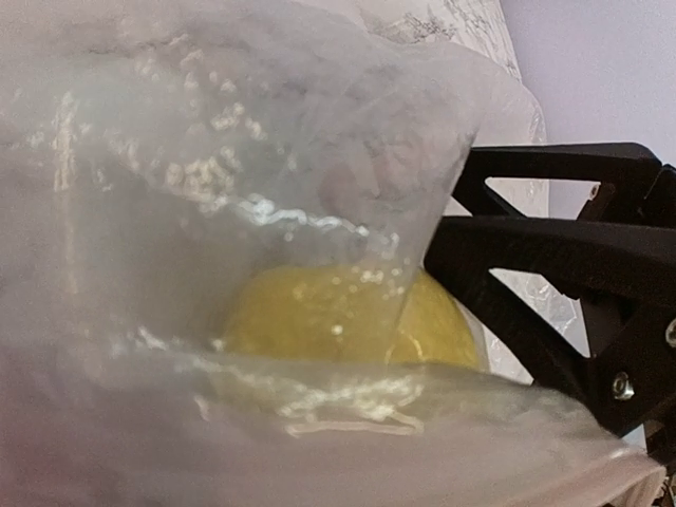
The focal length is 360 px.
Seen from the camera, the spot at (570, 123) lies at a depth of 0.550 m.
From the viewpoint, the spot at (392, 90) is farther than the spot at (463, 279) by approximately 0.100 m.
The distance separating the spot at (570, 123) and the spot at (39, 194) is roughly 0.742 m.
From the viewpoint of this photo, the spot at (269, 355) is 0.090 m away.
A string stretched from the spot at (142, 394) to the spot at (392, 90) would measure 0.186 m.
